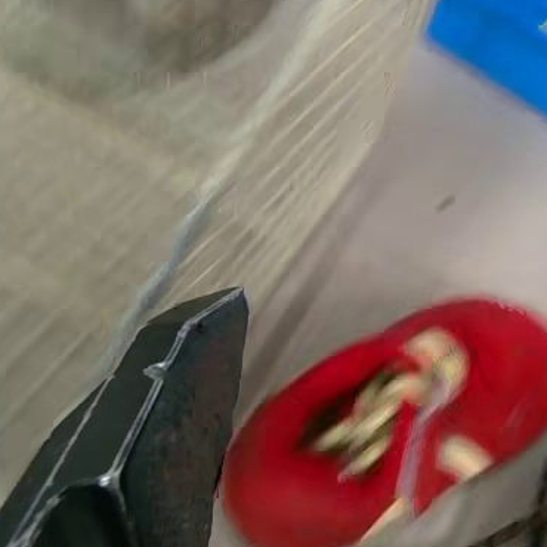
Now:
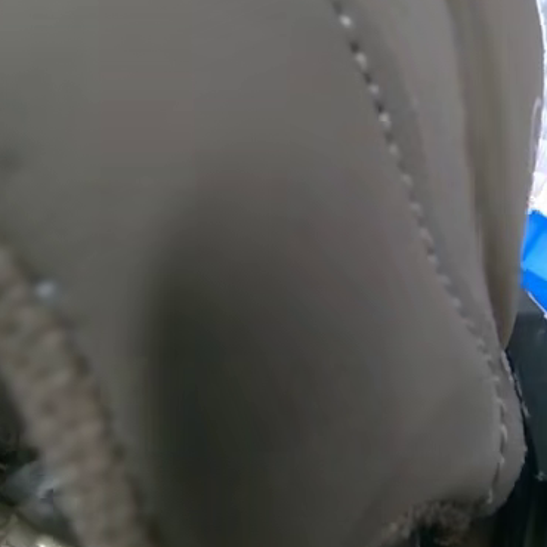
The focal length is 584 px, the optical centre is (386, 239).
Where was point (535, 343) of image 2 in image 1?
on the gripper
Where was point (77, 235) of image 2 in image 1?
out of view
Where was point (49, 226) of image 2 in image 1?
out of view
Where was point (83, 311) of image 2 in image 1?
out of view
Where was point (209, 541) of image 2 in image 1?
out of view
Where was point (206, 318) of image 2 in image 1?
out of view
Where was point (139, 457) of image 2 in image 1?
out of view
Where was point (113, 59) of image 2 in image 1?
out of view
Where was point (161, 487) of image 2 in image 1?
out of view
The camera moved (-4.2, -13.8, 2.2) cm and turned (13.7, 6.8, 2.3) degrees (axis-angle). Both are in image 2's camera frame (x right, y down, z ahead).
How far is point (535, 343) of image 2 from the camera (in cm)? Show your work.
Match in image 1: it moves with the camera, so can't triangulate
Estimated depth: about 7.2 cm
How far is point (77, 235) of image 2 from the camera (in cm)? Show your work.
Match in image 1: out of view, so can't triangulate
Estimated depth: about 5.0 cm
